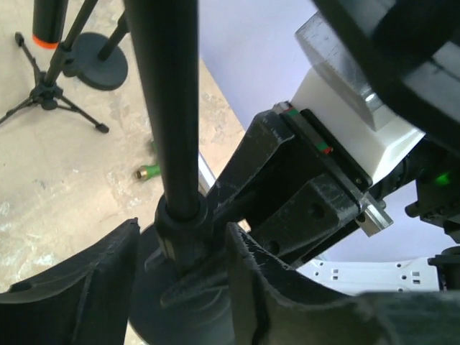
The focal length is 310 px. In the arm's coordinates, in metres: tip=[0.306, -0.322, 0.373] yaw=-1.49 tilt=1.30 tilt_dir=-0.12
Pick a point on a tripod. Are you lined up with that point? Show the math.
Tripod: at (47, 93)
Spot straight below the gripper: (30, 274)
Gap right in the image ≈ -0.038 m, ignoring height (the point only appears right of the landing spot because of the viewpoint)
Gap up in the image ≈ 0.232 m
Image right, in the arm's axes = (cos(yaw), sin(yaw)) = (cos(-1.49), sin(-1.49)) = (0.081, -0.997)
Image up, in the arm's axes = (-sin(yaw), cos(yaw)) = (0.997, 0.081)
Move = gap right × image right + gap up × image up = -0.038 × (0.081, -0.997) + 0.232 × (0.997, 0.081) = (0.228, 0.057) m
Goal = tip + move = (0.306, -0.322) + (0.228, 0.057) = (0.534, -0.265) m
Distance to move = √(0.228² + 0.057²) = 0.235 m
Lined up (within 0.02 m)? 0.235 ≥ 0.02, so no
